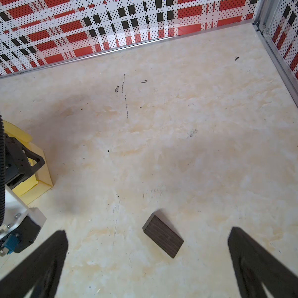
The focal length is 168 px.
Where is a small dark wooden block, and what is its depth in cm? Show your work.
Location: (163, 236)
Edge pixels: (146, 221), (178, 249)
Apparent span = √((178 - 146)² + (249 - 221)²) = 43 px
True span ≈ 6.4 cm
Depth = focal length · true span / apparent span = 168 · 6.4 / 43 = 25.0 cm
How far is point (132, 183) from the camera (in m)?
0.322
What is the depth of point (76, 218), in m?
0.314
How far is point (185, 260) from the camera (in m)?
0.252
